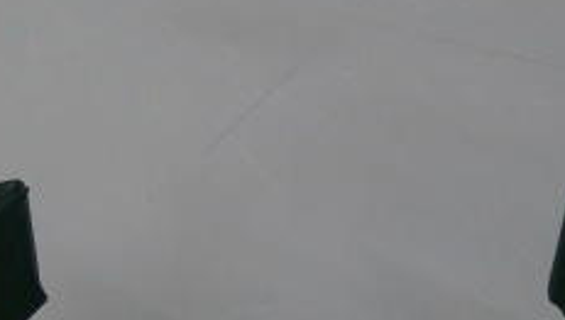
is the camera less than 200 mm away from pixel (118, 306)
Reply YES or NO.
YES.

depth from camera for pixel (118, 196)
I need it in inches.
About 7.1 in.

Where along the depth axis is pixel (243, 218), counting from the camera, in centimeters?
About 17.6 cm.

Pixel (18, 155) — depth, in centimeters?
About 19.5 cm.

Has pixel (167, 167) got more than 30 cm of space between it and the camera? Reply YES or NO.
NO.

